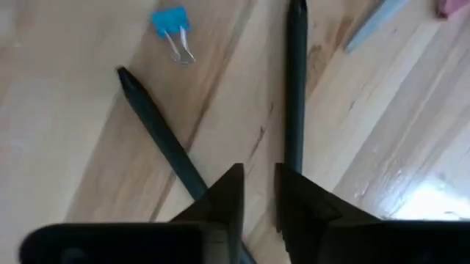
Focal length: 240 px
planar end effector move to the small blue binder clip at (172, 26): left by 4.1 centimetres, up by 6.3 centimetres
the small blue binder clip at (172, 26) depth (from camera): 10.7 centimetres
